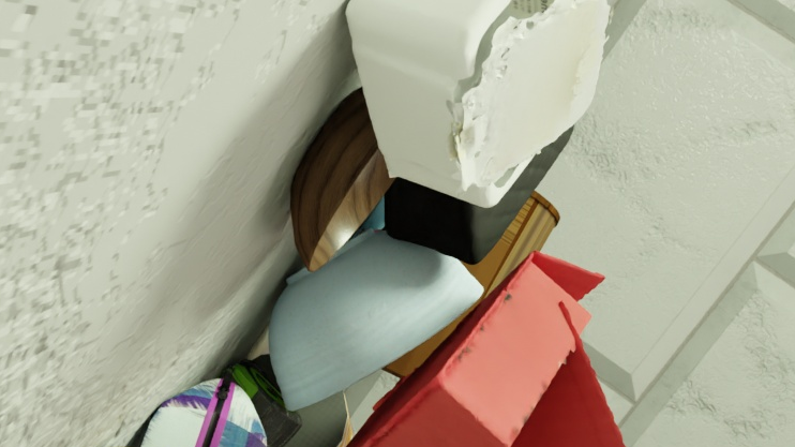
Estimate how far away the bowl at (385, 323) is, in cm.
64.8
